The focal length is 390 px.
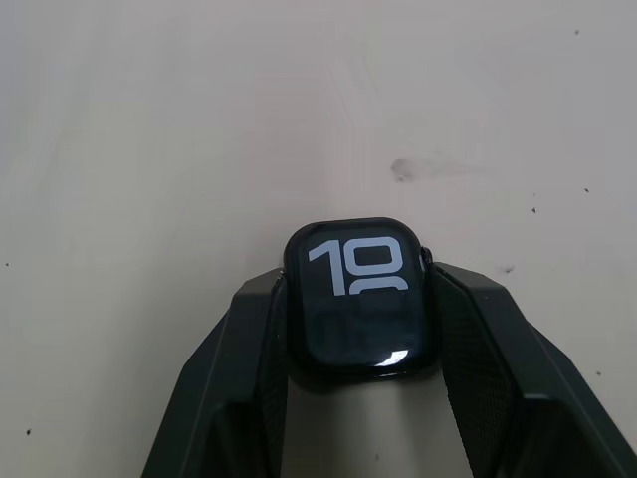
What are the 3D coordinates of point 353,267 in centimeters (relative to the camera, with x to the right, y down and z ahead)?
(0.8, 0.7, 9.4)

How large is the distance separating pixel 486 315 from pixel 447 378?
2.3 cm

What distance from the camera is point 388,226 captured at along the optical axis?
9.7 cm

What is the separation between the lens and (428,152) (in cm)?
13.0

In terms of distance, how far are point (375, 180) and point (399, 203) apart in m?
0.011

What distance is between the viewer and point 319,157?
129mm

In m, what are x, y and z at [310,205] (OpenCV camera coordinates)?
(-0.003, -0.010, 0.121)

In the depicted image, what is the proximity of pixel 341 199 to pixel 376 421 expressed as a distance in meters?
0.064

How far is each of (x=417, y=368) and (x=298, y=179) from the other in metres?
0.067

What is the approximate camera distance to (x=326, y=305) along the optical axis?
0.091 metres

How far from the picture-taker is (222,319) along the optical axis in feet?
0.232

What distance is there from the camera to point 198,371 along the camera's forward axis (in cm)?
6.2

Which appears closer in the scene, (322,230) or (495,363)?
(495,363)

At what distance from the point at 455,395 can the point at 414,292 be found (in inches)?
0.95

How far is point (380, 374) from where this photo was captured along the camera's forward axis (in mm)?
88

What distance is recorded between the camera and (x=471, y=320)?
7.1 centimetres

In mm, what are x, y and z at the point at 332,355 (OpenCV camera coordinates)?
(3, 26, 87)

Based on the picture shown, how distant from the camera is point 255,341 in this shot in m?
0.065

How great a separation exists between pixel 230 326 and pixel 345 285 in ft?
0.107

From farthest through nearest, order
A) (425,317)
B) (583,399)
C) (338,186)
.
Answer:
(338,186), (425,317), (583,399)

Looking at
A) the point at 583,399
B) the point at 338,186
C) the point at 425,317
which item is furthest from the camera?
the point at 338,186

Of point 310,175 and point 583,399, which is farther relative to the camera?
point 310,175
